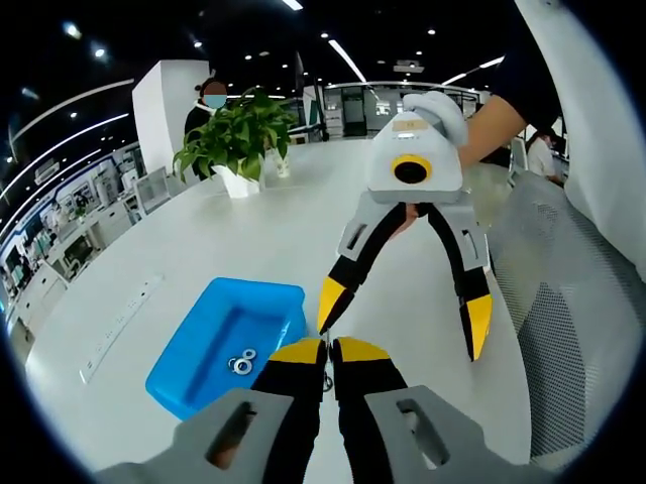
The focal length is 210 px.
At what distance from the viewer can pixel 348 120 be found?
17.605ft

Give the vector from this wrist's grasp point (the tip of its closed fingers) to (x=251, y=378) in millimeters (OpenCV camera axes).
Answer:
(-79, 77, 57)

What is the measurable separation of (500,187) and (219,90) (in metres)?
4.00

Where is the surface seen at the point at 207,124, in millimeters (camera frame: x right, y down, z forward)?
(-381, -377, 523)

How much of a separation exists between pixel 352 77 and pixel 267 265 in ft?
20.39

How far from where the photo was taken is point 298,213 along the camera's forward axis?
485mm

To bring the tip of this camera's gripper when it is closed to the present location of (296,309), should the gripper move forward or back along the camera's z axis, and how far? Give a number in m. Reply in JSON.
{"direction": "forward", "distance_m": 0.079}

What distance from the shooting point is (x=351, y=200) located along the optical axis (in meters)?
0.51

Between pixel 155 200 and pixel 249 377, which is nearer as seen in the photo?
pixel 249 377

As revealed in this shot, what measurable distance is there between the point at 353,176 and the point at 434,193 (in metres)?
0.56

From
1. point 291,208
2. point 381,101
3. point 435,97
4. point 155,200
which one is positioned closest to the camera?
point 435,97

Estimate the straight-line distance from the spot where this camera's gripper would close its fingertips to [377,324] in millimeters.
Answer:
121

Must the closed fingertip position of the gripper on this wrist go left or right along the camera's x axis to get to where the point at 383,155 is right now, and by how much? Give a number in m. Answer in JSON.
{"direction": "right", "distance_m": 0.033}

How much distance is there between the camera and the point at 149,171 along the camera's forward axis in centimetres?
239.6

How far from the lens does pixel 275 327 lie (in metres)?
0.23

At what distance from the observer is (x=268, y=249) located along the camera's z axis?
371 millimetres

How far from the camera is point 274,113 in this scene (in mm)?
524

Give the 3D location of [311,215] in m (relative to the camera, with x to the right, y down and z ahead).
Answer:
(-0.035, -0.061, 0.465)

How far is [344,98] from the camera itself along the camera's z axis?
5.03 metres

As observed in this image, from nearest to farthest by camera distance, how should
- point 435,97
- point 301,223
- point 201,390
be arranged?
point 435,97 → point 201,390 → point 301,223

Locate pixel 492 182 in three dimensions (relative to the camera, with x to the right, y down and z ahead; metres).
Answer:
(2.914, -1.080, 2.822)

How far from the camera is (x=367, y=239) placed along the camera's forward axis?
17.7 cm

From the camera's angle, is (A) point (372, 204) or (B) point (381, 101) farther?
(B) point (381, 101)

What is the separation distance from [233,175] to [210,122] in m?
0.20

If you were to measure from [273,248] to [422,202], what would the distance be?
0.28m

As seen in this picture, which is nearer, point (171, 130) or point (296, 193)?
point (296, 193)

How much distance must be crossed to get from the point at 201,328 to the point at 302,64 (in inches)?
78.60
